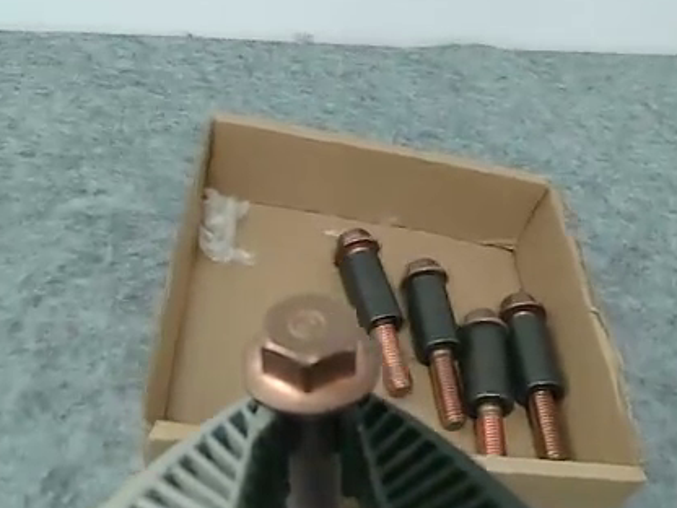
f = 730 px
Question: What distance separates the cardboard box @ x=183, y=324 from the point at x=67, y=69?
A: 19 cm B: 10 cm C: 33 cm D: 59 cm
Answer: A

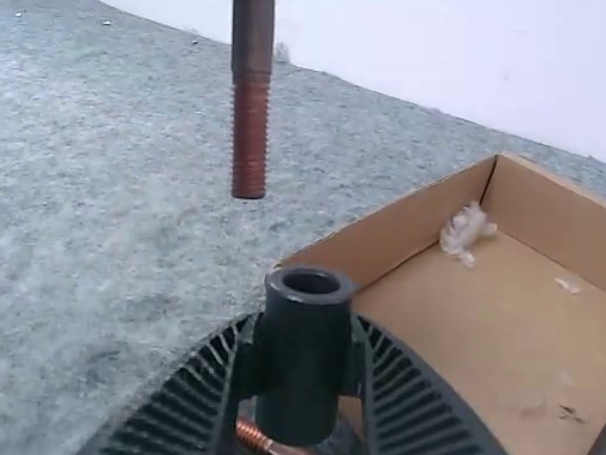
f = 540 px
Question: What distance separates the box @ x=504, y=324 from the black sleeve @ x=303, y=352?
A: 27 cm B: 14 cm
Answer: B

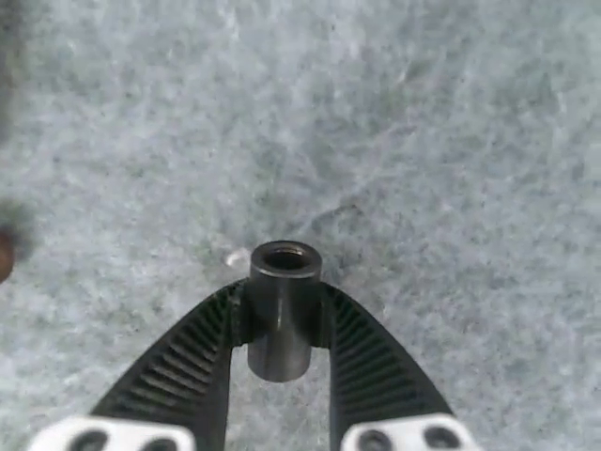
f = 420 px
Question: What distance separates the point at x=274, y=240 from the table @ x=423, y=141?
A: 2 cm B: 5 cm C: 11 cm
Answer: B

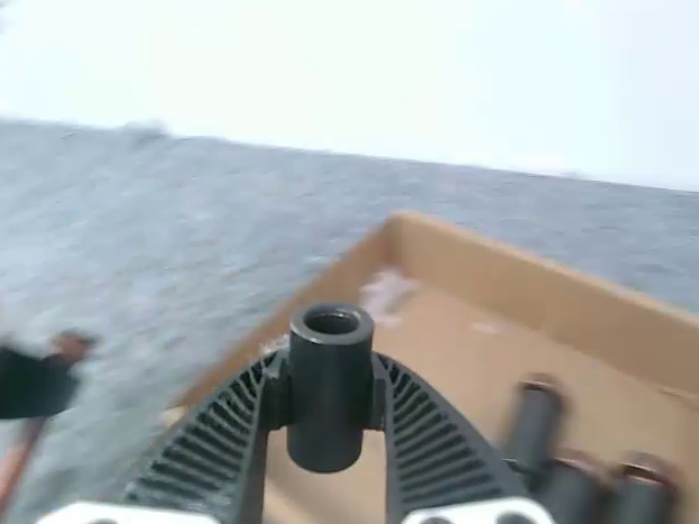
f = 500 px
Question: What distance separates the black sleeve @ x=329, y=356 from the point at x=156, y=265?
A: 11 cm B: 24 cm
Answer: B

